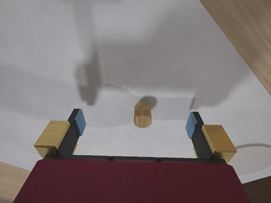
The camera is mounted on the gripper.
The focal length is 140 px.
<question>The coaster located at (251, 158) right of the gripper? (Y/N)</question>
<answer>Y</answer>
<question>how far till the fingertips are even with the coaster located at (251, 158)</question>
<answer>0.6 in</answer>
